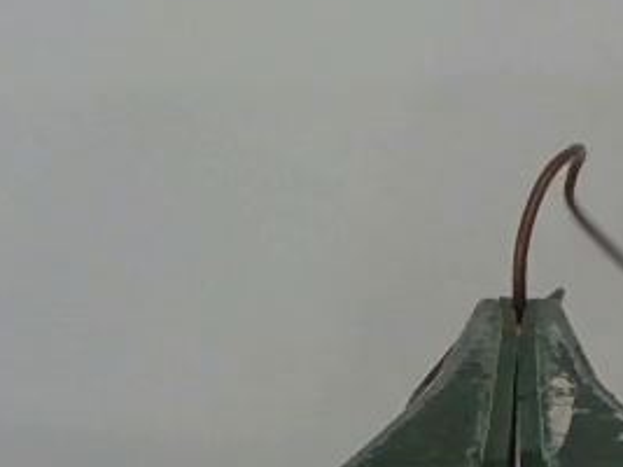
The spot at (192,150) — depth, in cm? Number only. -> 62.0
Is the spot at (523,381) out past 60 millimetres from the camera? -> yep
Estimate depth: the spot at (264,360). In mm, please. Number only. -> 661
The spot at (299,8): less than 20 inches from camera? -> nope
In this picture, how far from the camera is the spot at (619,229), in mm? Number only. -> 722
